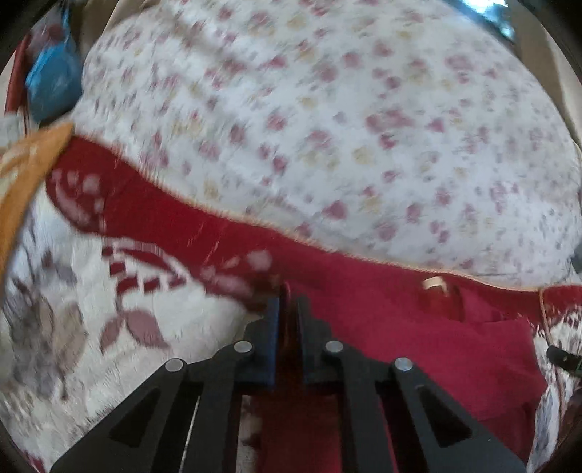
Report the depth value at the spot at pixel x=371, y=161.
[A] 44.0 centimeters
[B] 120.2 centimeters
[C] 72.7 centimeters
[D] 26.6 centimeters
D
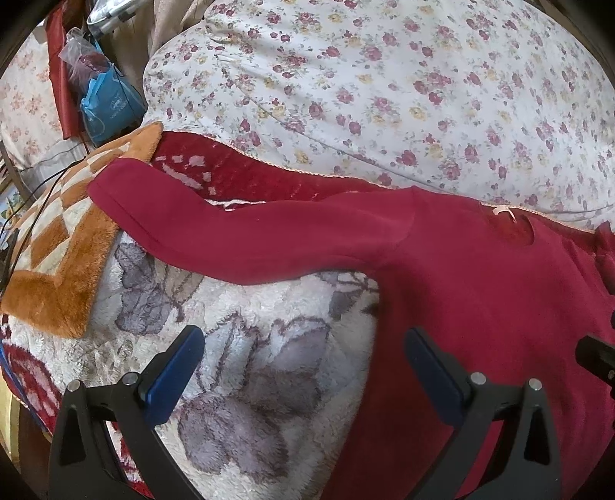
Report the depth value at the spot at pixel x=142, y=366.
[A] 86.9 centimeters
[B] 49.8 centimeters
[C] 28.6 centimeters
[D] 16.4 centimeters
D
